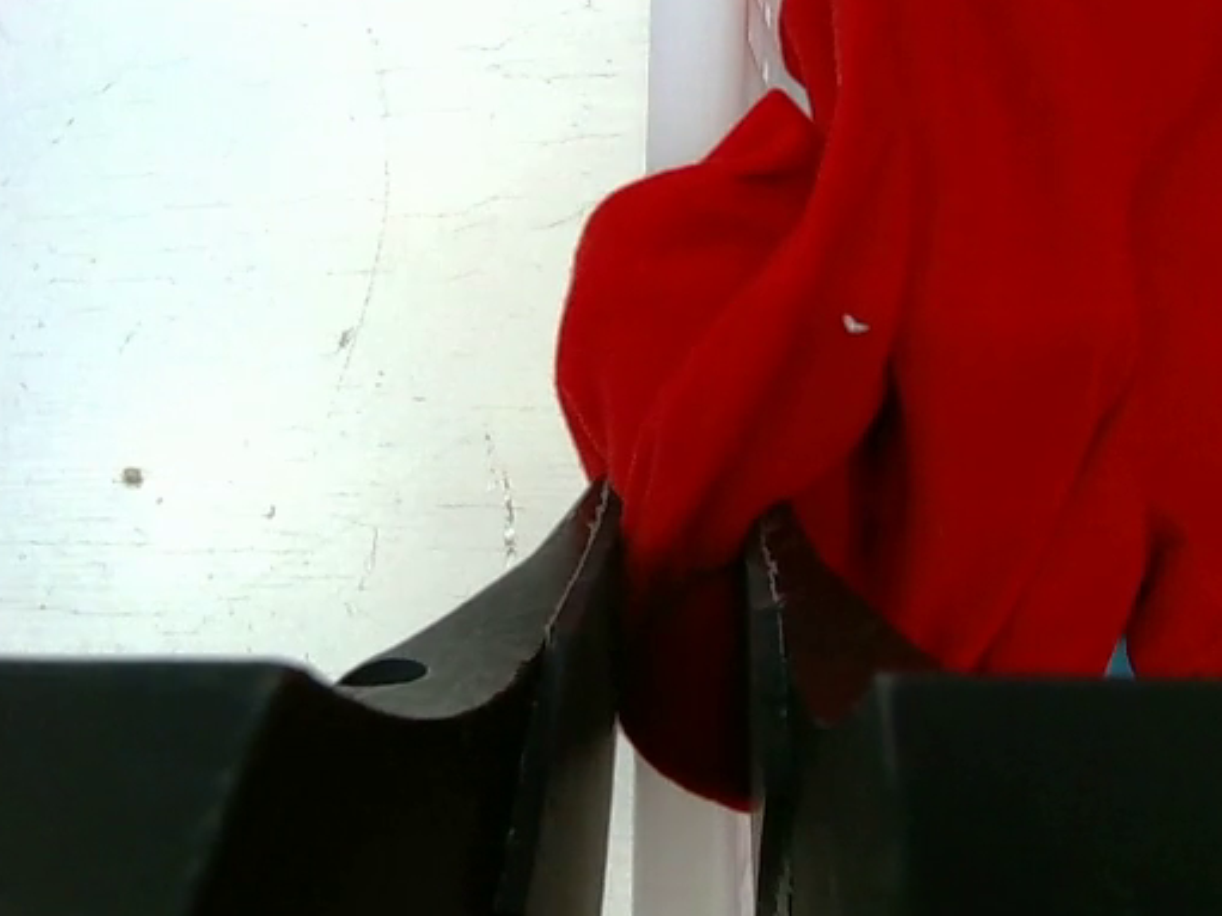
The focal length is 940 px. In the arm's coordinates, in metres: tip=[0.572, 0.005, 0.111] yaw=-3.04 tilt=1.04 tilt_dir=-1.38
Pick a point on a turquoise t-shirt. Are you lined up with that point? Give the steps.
Turquoise t-shirt: pixel (1120, 656)
Where the gripper would land if it went straight down: (690, 503)
Gap right in the image ≈ 0.077 m
Gap up in the image ≈ -0.028 m
Image right, in the arm's axes = (cos(yaw), sin(yaw)) = (cos(-3.04), sin(-3.04)) = (-0.995, -0.101)
Image up, in the arm's axes = (-sin(yaw), cos(yaw)) = (0.101, -0.995)
Move = gap right × image right + gap up × image up = 0.077 × (-0.995, -0.101) + (-0.028) × (0.101, -0.995) = (-0.079, 0.020) m
Target = tip + move = (0.572, 0.005) + (-0.079, 0.020) = (0.493, 0.025) m
Length of the move = √((-0.079)² + 0.020²) = 0.081 m
Lined up (within 0.02 m)? 0.081 ≥ 0.02, so no
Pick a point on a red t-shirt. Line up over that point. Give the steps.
Red t-shirt: pixel (1089, 266)
Where the gripper would land if it went straight down: (690, 503)
Gap right in the image ≈ 0.067 m
Gap up in the image ≈ 0.042 m
Image right, in the arm's axes = (cos(yaw), sin(yaw)) = (cos(-3.04), sin(-3.04)) = (-0.995, -0.101)
Image up, in the arm's axes = (-sin(yaw), cos(yaw)) = (0.101, -0.995)
Move = gap right × image right + gap up × image up = 0.067 × (-0.995, -0.101) + 0.042 × (0.101, -0.995) = (-0.062, -0.049) m
Target = tip + move = (0.572, 0.005) + (-0.062, -0.049) = (0.510, -0.044) m
Length of the move = √((-0.062)² + (-0.049)²) = 0.079 m
Lined up before the move (within 0.02 m)? 0.079 ≥ 0.02, so no
